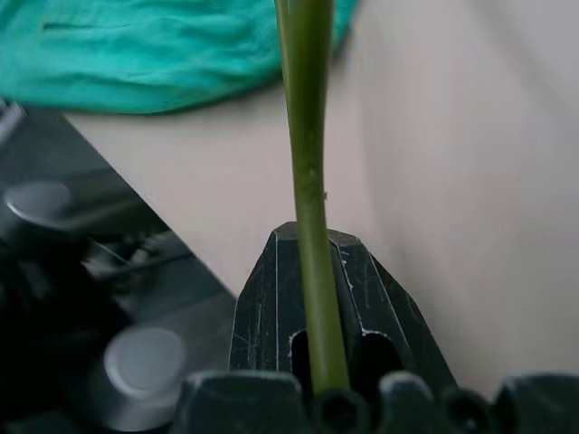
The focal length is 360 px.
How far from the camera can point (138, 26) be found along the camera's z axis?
0.668 feet

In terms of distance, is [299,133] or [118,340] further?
[118,340]

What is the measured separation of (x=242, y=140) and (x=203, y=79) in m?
0.036

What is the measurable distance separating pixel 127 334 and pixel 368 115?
27.7 cm

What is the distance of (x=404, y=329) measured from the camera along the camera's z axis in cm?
6.0

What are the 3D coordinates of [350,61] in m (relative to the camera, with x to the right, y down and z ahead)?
(0.028, -0.069, 0.158)

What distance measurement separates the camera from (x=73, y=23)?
231 mm

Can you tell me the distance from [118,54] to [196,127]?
76 mm

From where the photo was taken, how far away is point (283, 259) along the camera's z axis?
2.70 inches

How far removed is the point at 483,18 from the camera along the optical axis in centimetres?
14.4

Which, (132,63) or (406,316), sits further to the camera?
(132,63)

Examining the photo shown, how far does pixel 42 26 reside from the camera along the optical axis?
245 mm

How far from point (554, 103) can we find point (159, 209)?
171 millimetres

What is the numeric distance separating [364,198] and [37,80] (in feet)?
0.754

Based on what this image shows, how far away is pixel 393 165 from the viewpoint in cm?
13.8

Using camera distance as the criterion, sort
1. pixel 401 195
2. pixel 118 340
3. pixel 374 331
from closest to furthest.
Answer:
pixel 374 331 → pixel 401 195 → pixel 118 340

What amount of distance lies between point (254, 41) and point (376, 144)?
2.95 inches

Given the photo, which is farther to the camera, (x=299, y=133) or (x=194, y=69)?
(x=194, y=69)

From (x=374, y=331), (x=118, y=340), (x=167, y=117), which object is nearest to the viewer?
(x=374, y=331)

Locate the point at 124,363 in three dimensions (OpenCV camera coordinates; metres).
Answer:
(-0.133, 0.120, 0.289)

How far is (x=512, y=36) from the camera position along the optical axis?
0.139 metres

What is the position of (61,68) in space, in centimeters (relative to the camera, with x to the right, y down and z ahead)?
(-14.3, -9.4, 22.3)

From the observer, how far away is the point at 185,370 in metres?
0.309
